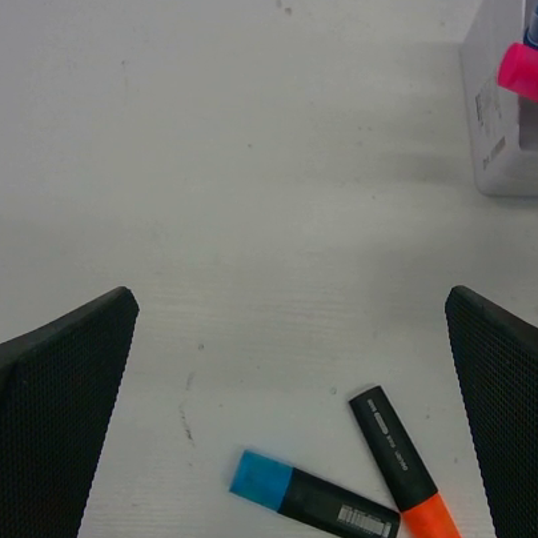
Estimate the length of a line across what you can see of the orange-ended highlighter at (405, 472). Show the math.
Actual size ≈ 2.5 cm
Edge pixels: (387, 482), (422, 464)
Apparent size = √((422 - 387)² + (482 - 464)²) = 39 px
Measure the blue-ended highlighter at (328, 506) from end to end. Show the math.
Actual size ≈ 10.3 cm
Edge pixels: (237, 471), (397, 533)
Apparent size = √((397 - 237)² + (533 - 471)²) = 172 px
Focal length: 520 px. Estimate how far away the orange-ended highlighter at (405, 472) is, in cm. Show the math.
Depth = focal length · actual size / apparent size = 520 · 2.5 / 39 = 33.3 cm
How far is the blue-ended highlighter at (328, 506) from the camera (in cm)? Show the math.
Depth = focal length · actual size / apparent size = 520 · 10.3 / 172 = 31.1 cm
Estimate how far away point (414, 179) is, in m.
0.399
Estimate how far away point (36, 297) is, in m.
0.349
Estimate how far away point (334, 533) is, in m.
0.309
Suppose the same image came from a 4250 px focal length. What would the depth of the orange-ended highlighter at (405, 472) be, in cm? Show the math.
Depth = focal length · actual size / apparent size = 4250 · 2.5 / 39 = 272.4 cm
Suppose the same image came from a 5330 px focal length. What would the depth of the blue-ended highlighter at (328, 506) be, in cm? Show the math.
Depth = focal length · actual size / apparent size = 5330 · 10.3 / 172 = 319.2 cm
